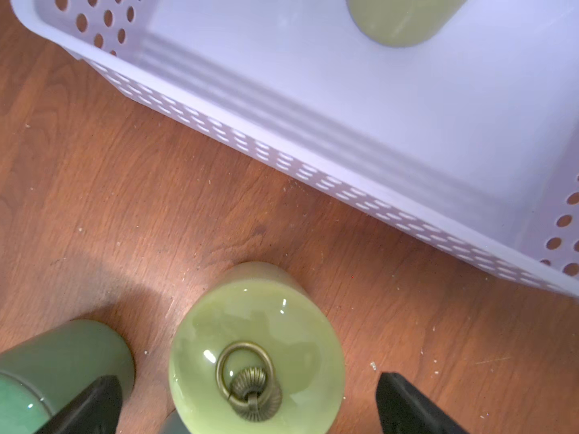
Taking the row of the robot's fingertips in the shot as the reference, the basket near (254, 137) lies above it.
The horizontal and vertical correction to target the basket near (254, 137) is 0 millimetres to the right and 71 millimetres up.
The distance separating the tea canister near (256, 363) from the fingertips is 17 millimetres.
